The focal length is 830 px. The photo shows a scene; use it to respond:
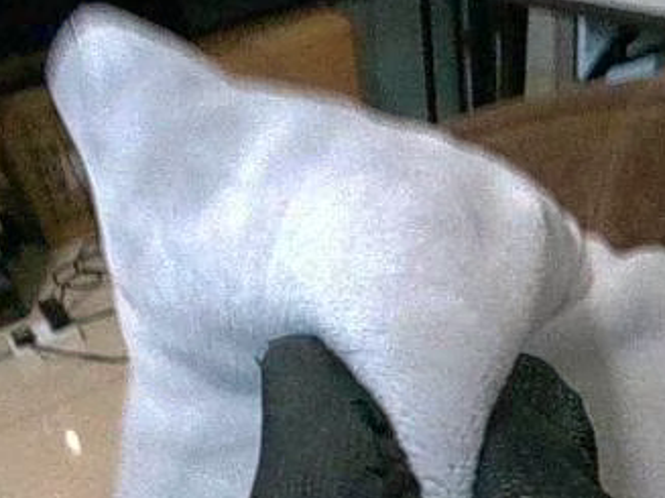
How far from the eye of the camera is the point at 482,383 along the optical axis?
7.2cm

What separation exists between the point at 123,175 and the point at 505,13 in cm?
87.8

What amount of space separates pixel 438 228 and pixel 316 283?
1.4 cm

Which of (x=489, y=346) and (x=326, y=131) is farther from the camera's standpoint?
(x=326, y=131)

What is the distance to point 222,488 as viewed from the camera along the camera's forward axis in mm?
110

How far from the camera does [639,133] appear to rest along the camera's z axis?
580mm

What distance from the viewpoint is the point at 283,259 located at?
9.4 centimetres

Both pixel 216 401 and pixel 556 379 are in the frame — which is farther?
pixel 216 401

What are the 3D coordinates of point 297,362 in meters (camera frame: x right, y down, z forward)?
(-0.003, 0.011, 0.082)

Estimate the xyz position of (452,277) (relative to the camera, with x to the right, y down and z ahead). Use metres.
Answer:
(0.012, 0.003, 0.083)

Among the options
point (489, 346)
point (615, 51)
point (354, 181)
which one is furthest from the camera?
point (615, 51)

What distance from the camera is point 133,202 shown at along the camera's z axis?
11.6 centimetres

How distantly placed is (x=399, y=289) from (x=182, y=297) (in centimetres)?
3.9

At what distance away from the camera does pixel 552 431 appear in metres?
0.07

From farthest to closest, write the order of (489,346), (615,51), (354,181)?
(615,51)
(354,181)
(489,346)

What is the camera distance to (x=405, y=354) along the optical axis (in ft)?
0.24

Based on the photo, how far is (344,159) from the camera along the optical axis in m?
0.10

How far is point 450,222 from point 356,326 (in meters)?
0.02

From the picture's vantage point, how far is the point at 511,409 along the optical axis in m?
0.07

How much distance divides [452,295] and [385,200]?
0.056 feet

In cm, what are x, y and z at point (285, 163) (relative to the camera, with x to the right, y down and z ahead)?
(-0.6, -1.1, 10.6)
